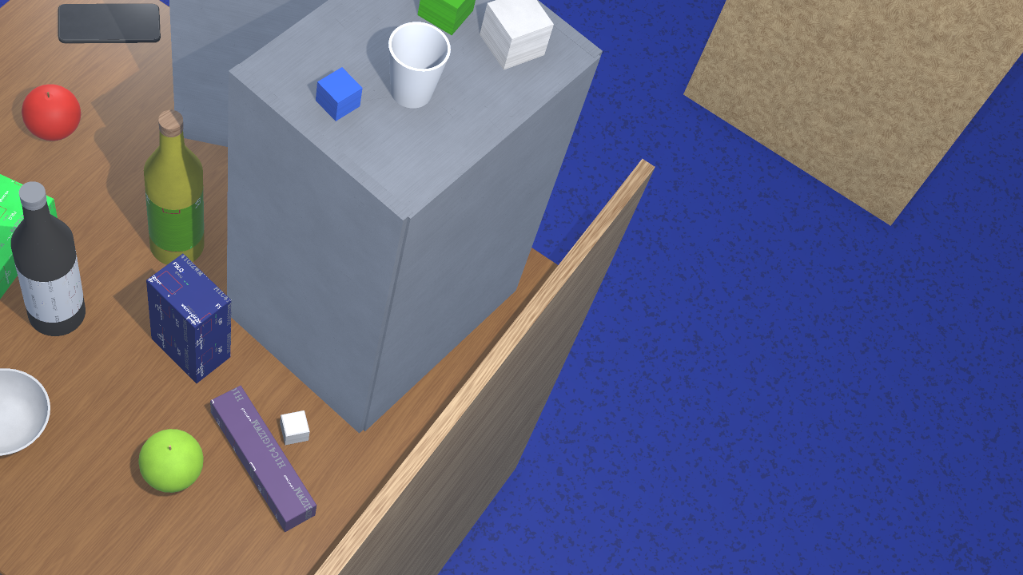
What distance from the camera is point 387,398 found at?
1932 millimetres

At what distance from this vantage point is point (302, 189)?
5.251 feet

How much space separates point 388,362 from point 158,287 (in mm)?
309

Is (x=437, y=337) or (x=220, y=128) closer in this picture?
(x=437, y=337)

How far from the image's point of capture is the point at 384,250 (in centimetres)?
155.9

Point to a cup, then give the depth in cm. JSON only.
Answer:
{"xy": [416, 53], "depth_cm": 155.1}

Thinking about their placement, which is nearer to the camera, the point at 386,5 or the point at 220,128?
the point at 386,5

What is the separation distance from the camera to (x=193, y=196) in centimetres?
189.8

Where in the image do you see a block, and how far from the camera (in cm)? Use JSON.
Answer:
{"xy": [515, 30], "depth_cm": 156.7}

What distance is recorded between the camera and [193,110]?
2.07 m

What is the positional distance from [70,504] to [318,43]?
2.295 feet

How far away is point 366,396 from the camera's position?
1.86 m

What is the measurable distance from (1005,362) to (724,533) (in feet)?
2.55

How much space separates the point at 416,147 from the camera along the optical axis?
5.035ft

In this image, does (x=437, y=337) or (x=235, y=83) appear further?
(x=437, y=337)

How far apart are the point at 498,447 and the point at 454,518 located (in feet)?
0.48

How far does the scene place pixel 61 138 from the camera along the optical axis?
6.811ft

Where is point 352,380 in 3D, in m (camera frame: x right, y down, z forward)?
(-0.204, 0.120, 1.853)

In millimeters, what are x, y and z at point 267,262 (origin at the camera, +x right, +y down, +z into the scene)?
(-305, -31, 1798)
